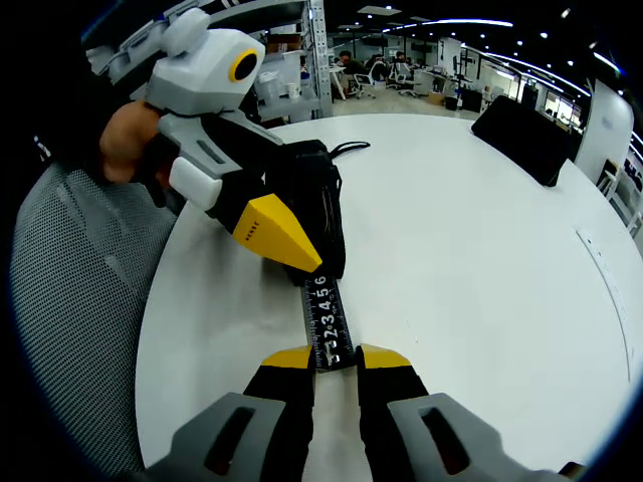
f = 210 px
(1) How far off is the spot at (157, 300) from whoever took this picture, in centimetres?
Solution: Depth: 15.4 cm.
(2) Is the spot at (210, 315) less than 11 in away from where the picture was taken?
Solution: yes
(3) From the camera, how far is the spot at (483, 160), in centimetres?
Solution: About 27.5 cm.
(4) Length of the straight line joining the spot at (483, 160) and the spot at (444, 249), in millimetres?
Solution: Close to 250 mm.
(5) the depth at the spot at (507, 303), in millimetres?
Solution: Roughly 125 mm.
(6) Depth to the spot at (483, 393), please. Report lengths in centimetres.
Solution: Depth: 8.7 cm.
